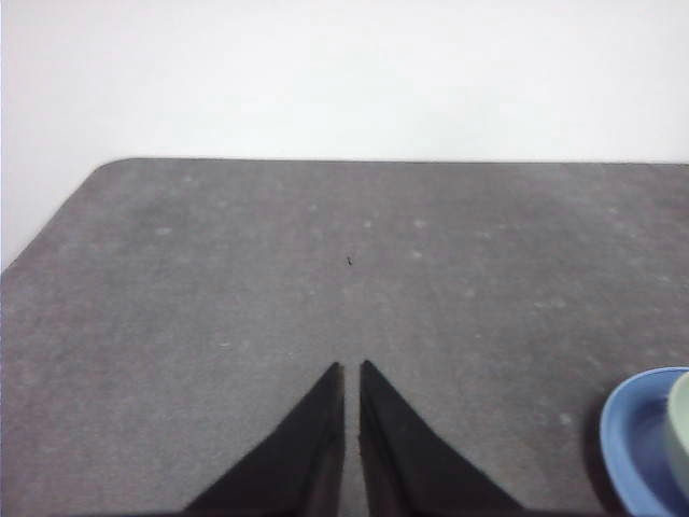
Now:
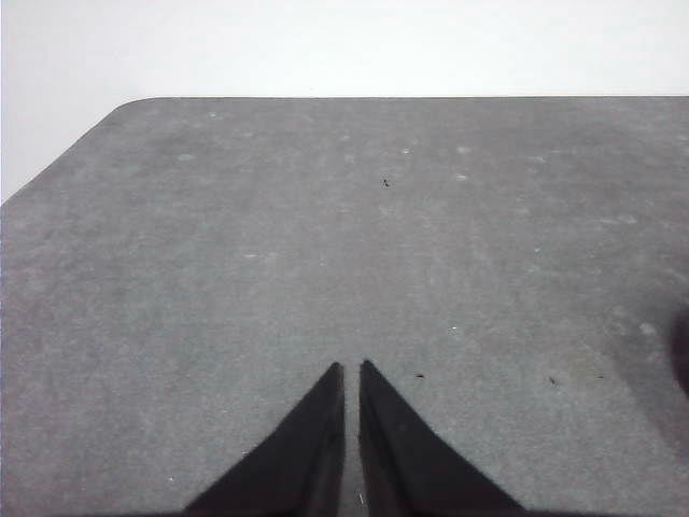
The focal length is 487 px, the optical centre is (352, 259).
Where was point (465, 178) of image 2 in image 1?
[420, 256]
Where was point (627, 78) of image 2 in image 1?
[568, 146]
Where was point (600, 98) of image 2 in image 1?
[544, 165]
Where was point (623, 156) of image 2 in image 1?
[560, 232]
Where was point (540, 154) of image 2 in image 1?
[488, 229]
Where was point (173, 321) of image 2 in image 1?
[158, 417]
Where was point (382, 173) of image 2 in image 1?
[346, 250]
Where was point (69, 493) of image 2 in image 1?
out of view
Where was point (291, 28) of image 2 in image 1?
[263, 99]
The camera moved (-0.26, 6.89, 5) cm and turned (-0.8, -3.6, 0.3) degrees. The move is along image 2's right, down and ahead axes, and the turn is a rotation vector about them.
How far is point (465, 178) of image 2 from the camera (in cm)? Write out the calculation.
Match in image 1: (420, 256)
Lens distortion: small
Corrected for the turn = (420, 256) rotated by (0.8, 3.6, -0.3) degrees = (451, 249)
Disparity in y = 249 - 178 = 71 px
Pixels from centre = 249 - 259 = -10 px
Depth = (focal length · move down - pixels from centre · move ahead) / disparity = (487 · 6.89 - (-10) · 5) / 71 = (3355.43 - (-50)) / 71 = 3405.43 / 71 = 48.0 cm
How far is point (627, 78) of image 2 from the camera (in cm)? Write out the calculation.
Match in image 1: (568, 146)
Lens distortion: small
Corrected for the turn = (568, 146) rotated by (0.8, 3.6, -0.3) degrees = (606, 134)
Disparity in y = 134 - 78 = 56 px
Pixels from centre = 134 - 259 = -125 px
Depth = (focal length · move down - pixels from centre · move ahead) / disparity = (487 · 6.89 - (-125) · 5) / 56 = (3355.43 - (-625)) / 56 = 3980.43 / 56 = 71.1 cm
